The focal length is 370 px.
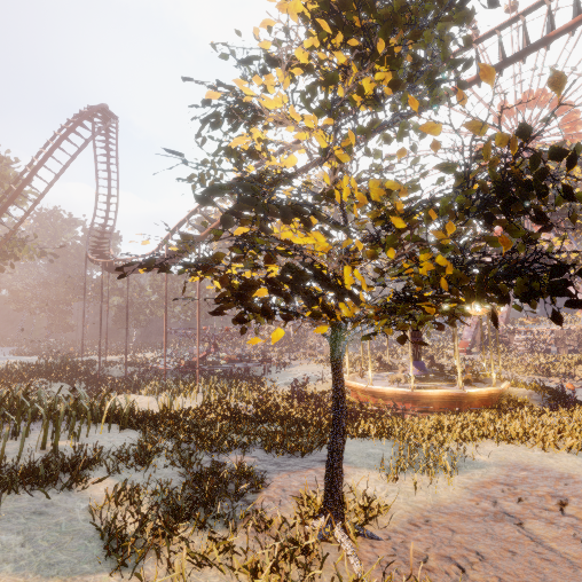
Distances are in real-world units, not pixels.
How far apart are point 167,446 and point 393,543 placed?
5.06m

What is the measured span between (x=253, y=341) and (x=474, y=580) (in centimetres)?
372

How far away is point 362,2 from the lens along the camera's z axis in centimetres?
369

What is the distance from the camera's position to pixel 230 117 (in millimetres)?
5060

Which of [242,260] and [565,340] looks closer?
[242,260]

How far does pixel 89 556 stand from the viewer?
4.03 m

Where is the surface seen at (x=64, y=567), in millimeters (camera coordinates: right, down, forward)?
(-2374, 2885, 3753)

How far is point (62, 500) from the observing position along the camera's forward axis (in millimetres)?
5294

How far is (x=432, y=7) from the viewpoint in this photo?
4.29 meters

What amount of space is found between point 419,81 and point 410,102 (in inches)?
54.7

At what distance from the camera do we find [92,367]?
32734 mm

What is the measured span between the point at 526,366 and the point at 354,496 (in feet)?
116

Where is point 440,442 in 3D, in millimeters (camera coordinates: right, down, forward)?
(3448, 3534, 8905)

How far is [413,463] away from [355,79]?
7.41 metres

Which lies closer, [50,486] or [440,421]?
[50,486]

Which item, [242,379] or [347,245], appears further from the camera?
[242,379]

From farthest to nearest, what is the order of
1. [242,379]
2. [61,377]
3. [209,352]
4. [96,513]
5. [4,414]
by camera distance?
1. [209,352]
2. [242,379]
3. [61,377]
4. [4,414]
5. [96,513]

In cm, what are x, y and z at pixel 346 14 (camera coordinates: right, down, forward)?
(61, -311, 408)

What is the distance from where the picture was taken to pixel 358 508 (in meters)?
5.68

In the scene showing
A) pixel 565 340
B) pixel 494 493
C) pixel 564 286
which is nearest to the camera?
pixel 564 286

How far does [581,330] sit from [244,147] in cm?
4940

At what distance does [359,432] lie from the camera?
9.99m

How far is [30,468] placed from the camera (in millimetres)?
6218
